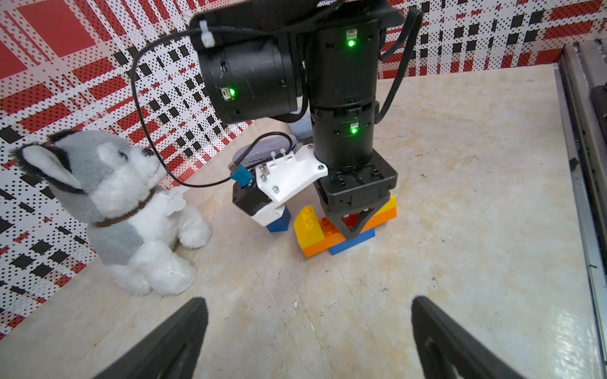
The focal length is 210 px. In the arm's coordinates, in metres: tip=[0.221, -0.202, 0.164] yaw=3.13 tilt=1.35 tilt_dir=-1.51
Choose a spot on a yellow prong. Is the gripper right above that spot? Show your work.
Yellow prong: pixel (306, 222)
Spot straight below the gripper: below the picture
Offset right in the picture ≈ -0.027 m
Offset up in the picture ≈ 0.127 m
Picture right, in the arm's axes = (cos(yaw), sin(yaw)) = (cos(3.13), sin(3.13)) = (-1.000, 0.012)
Picture up, in the arm's axes = (-sin(yaw), cos(yaw)) = (-0.012, -1.000)
Move = offset right × picture right + offset up × picture up = -0.027 × (-1.000, 0.012) + 0.127 × (-0.012, -1.000) = (0.025, -0.127) m
New position = tip + move = (0.221, -0.202) + (0.025, -0.127) = (0.246, -0.329) m
Distance to move = √(0.025² + (-0.127)²) = 0.129 m
Lined up (within 0.02 m)? 0.129 ≥ 0.02, so no
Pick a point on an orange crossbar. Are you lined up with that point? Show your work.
Orange crossbar: pixel (321, 240)
Spot straight below the gripper: below the picture
Offset right in the picture ≈ -0.016 m
Offset up in the picture ≈ 0.116 m
Picture right, in the arm's axes = (cos(yaw), sin(yaw)) = (cos(3.13), sin(3.13)) = (-1.000, 0.012)
Picture up, in the arm's axes = (-sin(yaw), cos(yaw)) = (-0.012, -1.000)
Move = offset right × picture right + offset up × picture up = -0.016 × (-1.000, 0.012) + 0.116 × (-0.012, -1.000) = (0.015, -0.116) m
New position = tip + move = (0.221, -0.202) + (0.015, -0.116) = (0.236, -0.318) m
Distance to move = √(0.015² + (-0.116)²) = 0.117 m
Lined up (within 0.02 m)? 0.117 ≥ 0.02, so no
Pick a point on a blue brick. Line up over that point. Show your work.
Blue brick: pixel (354, 240)
Spot straight below the gripper: below the picture
Offset right in the picture ≈ 0.021 m
Offset up in the picture ≈ 0.130 m
Picture right, in the arm's axes = (cos(yaw), sin(yaw)) = (cos(3.13), sin(3.13)) = (-1.000, 0.012)
Picture up, in the arm's axes = (-sin(yaw), cos(yaw)) = (-0.012, -1.000)
Move = offset right × picture right + offset up × picture up = 0.021 × (-1.000, 0.012) + 0.130 × (-0.012, -1.000) = (-0.023, -0.130) m
New position = tip + move = (0.221, -0.202) + (-0.023, -0.130) = (0.198, -0.332) m
Distance to move = √((-0.023)² + (-0.130)²) = 0.132 m
Lined up before the move (within 0.02 m)? 0.132 ≥ 0.02, so no
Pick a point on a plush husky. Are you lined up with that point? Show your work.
Plush husky: pixel (108, 203)
Spot straight below the gripper: below the picture
Offset right in the picture ≈ -0.250 m
Offset up in the picture ≈ 0.143 m
Picture right, in the arm's axes = (cos(yaw), sin(yaw)) = (cos(3.13), sin(3.13)) = (-1.000, 0.012)
Picture up, in the arm's axes = (-sin(yaw), cos(yaw)) = (-0.012, -1.000)
Move = offset right × picture right + offset up × picture up = -0.250 × (-1.000, 0.012) + 0.143 × (-0.012, -1.000) = (0.248, -0.146) m
New position = tip + move = (0.221, -0.202) + (0.248, -0.146) = (0.469, -0.348) m
Distance to move = √(0.248² + (-0.146)²) = 0.288 m
Lined up (within 0.02 m)? 0.288 ≥ 0.02, so no
